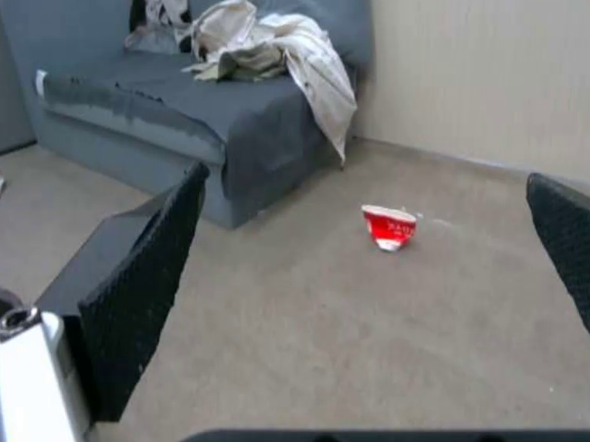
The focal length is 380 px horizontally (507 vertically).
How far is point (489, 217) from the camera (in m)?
1.154
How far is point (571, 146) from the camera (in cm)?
127.7
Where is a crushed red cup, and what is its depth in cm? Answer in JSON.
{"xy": [391, 227], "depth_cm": 104.4}
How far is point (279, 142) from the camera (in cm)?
119.0
